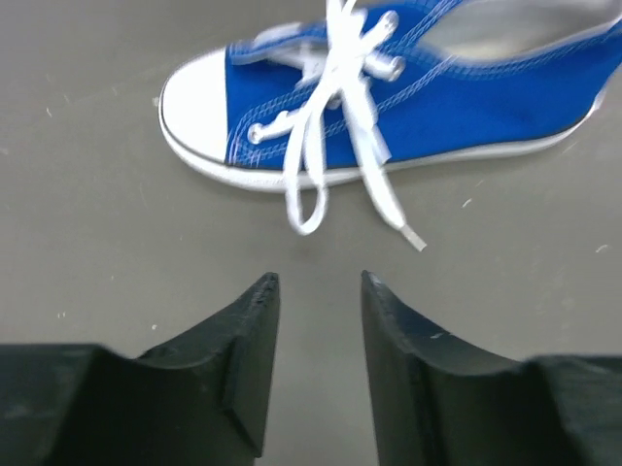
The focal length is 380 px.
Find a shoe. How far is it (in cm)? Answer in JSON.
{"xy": [372, 91], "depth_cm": 19.9}
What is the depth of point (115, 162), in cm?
29.5
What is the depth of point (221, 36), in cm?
27.8
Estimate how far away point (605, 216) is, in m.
0.20
